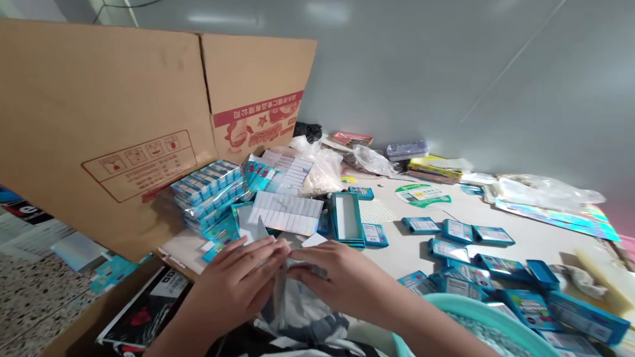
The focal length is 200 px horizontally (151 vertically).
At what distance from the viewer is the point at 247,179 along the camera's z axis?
2.500ft

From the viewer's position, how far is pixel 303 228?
70.5cm

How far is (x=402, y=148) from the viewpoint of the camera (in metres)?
1.156

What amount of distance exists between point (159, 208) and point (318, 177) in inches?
23.64

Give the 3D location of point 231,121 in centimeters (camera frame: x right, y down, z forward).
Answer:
(-26.8, -23.8, 57.7)

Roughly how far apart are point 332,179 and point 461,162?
67.6 cm

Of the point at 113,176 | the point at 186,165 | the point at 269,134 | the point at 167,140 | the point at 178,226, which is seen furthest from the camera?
the point at 269,134

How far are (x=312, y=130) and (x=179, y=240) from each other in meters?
1.013

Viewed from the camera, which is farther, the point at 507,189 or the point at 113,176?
the point at 507,189

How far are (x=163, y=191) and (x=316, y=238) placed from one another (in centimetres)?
52.0

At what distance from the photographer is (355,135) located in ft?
4.153

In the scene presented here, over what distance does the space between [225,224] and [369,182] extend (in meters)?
0.753

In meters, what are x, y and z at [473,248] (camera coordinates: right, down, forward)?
(0.518, 0.318, 0.806)

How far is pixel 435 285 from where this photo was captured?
641 millimetres

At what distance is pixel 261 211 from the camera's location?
711 millimetres

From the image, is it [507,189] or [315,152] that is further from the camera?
[507,189]

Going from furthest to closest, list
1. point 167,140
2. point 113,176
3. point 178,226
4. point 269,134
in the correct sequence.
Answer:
point 269,134 → point 178,226 → point 167,140 → point 113,176

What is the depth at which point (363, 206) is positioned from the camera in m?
0.908

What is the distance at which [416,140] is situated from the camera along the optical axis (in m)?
1.182

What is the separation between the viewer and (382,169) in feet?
3.573

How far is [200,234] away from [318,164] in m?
0.590

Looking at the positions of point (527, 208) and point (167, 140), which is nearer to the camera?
point (167, 140)

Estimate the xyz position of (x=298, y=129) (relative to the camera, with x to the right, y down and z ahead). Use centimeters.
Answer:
(-12.0, -39.4, 119.4)
